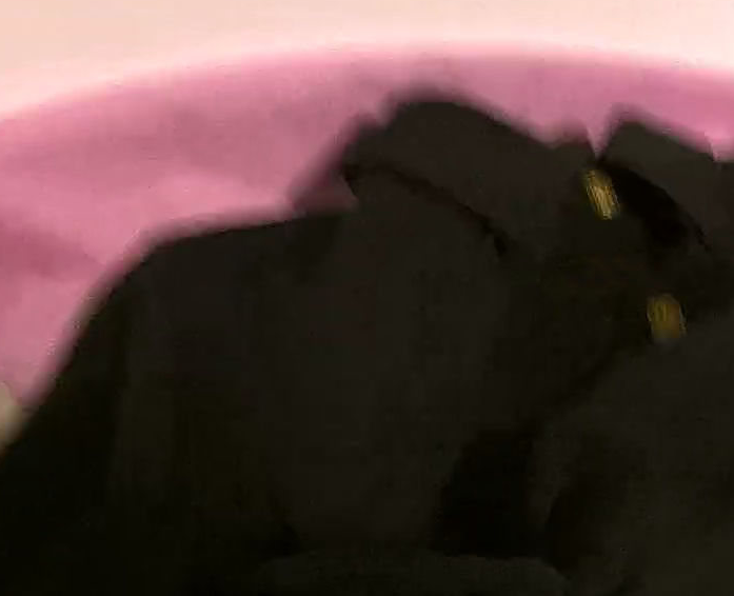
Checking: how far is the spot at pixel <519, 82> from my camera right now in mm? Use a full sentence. The spot at pixel <519, 82> appears at a camera distance of 335 millimeters.
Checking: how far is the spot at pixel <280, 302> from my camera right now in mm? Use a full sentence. The spot at pixel <280, 302> appears at a camera distance of 188 millimeters.
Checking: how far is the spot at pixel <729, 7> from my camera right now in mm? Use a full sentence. The spot at pixel <729, 7> appears at a camera distance of 356 millimeters.
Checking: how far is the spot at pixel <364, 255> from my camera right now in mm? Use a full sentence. The spot at pixel <364, 255> appears at a camera distance of 205 millimeters.
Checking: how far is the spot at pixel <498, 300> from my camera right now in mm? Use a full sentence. The spot at pixel <498, 300> appears at a camera distance of 204 millimeters.
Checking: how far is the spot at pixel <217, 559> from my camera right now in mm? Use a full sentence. The spot at pixel <217, 559> appears at a camera distance of 130 millimeters.
